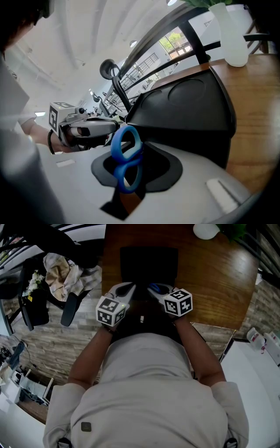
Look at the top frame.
camera range to the point at (184, 102) (metres): 0.11
line length the point at (193, 128) to the point at (153, 79) (metres): 7.36
farther from camera (the point at (100, 62) vs the point at (110, 115)): point at (100, 62)
the point at (153, 79) depth value (metres): 6.52
